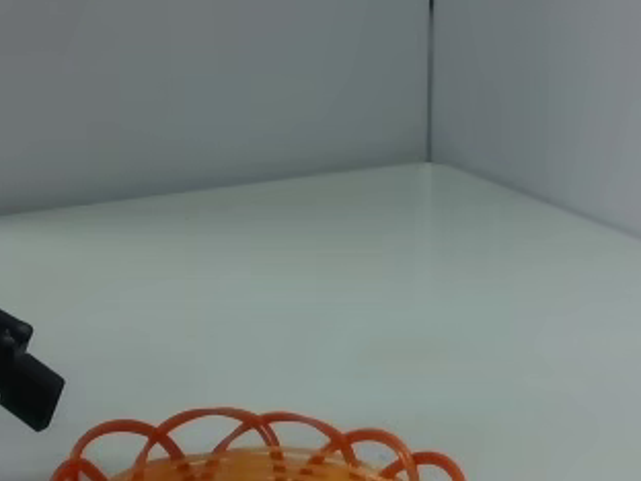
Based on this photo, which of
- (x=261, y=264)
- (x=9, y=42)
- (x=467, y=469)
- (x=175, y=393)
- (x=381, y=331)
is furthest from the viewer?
(x=9, y=42)

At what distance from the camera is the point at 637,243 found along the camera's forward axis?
70.4 cm

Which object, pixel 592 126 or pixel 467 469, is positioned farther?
pixel 592 126

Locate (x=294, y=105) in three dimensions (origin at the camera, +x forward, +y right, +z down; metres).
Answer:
(0.857, -0.018, -0.092)

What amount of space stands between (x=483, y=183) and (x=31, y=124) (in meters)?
0.298

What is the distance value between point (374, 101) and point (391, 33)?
0.047 m

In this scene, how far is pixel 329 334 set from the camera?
0.579 m

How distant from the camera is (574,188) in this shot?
29.92 inches

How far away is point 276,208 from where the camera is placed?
0.793m

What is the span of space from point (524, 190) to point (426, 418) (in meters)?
0.342

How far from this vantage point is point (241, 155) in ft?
2.793

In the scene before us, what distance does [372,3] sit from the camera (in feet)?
2.819

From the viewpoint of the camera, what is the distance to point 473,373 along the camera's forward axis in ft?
1.750

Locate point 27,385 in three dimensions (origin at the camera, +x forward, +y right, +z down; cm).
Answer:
(39.8, -9.5, 4.7)

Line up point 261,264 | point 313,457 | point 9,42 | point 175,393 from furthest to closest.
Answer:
point 9,42 → point 261,264 → point 175,393 → point 313,457

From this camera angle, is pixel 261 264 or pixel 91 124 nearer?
pixel 261 264

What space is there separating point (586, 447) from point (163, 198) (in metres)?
0.429

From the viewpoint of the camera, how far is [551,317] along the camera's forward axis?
595 millimetres

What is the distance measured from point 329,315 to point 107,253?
167 millimetres

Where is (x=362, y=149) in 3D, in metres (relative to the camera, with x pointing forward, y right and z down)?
(0.886, 0.030, -0.065)

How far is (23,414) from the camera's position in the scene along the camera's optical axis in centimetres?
40.1

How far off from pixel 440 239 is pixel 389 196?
10.1cm

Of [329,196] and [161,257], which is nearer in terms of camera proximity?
[161,257]
